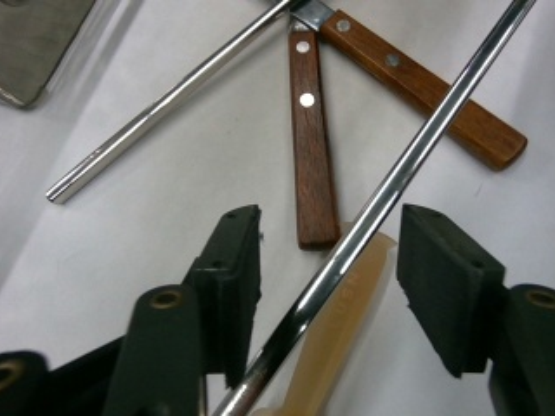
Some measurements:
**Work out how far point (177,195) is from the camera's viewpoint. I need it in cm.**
16.6 centimetres

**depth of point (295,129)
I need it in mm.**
153 millimetres

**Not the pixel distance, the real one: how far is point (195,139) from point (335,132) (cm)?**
6.3 centimetres

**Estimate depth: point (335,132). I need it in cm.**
16.0 centimetres

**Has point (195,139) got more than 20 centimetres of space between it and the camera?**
nope

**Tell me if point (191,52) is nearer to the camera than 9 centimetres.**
nope

